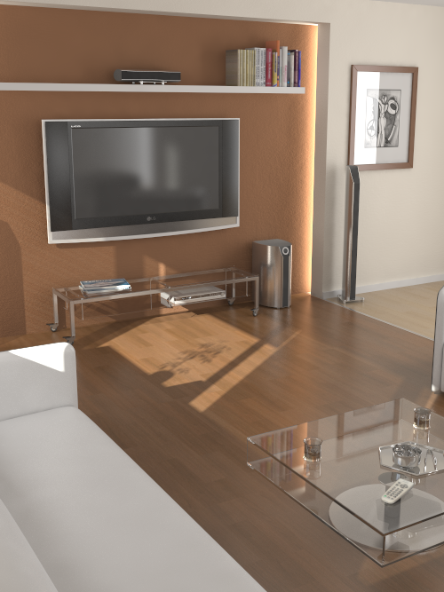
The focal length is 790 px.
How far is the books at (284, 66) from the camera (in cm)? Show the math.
Opposite edges: (284, 46), (283, 86)
Real size ≈ 33.1 cm
Size in the image = √((284 − 283)² + (86 − 46)²) = 40 px
Distance = focal length × real size / size in the image = 790 × 33.1 / 40 = 653.7 cm
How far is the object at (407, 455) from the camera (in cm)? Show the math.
Opposite edges: (392, 450), (421, 450)
Real size ≈ 11.8 cm
Size in the image = 421 − 392 = 29 px
Distance = focal length × real size / size in the image = 790 × 11.8 / 29 = 321.4 cm
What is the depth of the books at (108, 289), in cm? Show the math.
Opposite edges: (80, 289), (131, 288)
Real size ≈ 37.7 cm
Size in the image = √((131 − 80)² + (289 − 288)²) = 51 px
Distance = focal length × real size / size in the image = 790 × 37.7 / 51 = 584.0 cm
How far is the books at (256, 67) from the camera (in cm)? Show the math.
Opposite edges: (255, 47), (254, 85)
Real size ≈ 30.5 cm
Size in the image = √((255 − 254)² + (85 − 47)²) = 38 px
Distance = focal length × real size / size in the image = 790 × 30.5 / 38 = 634.1 cm
